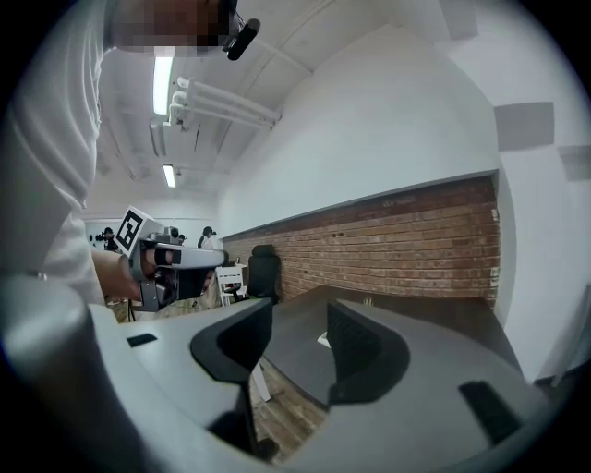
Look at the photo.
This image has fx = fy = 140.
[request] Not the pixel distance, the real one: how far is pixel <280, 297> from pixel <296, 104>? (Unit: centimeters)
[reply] 251 centimeters.
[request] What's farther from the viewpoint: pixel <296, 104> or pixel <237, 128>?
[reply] Pixel <237, 128>.
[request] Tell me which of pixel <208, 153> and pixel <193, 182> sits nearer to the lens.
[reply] Pixel <208, 153>.
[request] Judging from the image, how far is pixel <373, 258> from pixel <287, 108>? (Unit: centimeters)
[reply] 201 centimeters.
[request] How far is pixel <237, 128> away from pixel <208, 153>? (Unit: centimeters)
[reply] 111 centimeters.
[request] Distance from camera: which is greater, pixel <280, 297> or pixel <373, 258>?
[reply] Pixel <280, 297>.
